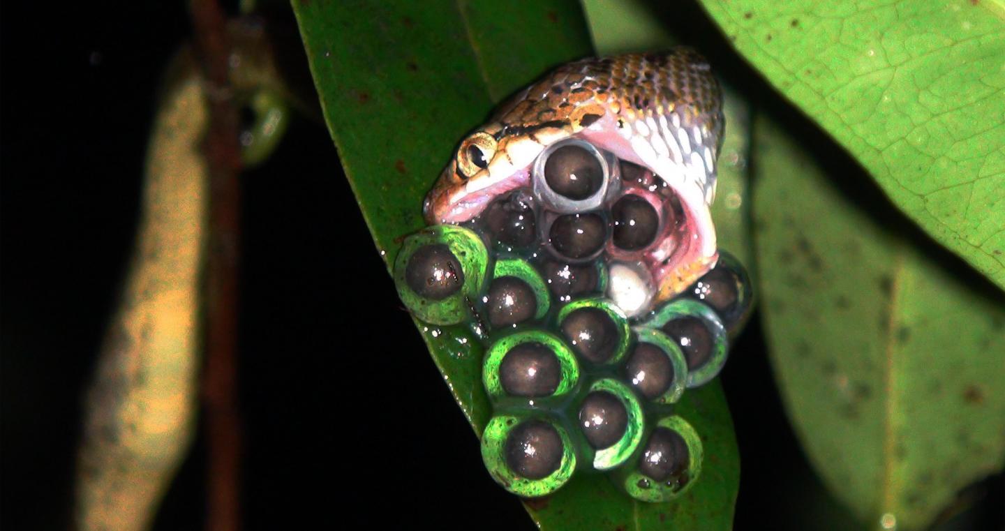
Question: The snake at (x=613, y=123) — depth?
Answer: The snake at (x=613, y=123) sits about 68mm away.

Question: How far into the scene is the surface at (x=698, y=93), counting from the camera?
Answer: It's 74mm away.

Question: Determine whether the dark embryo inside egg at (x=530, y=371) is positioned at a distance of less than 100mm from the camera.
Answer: Yes.

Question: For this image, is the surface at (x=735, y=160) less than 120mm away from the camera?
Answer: Yes.

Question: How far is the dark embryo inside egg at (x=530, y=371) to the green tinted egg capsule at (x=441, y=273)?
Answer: Around 6mm.

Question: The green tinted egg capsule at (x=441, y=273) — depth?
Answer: Close to 64mm.

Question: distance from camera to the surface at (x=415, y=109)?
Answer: Close to 70mm.

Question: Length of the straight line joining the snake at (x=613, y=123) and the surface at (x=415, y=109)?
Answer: 10mm or so.

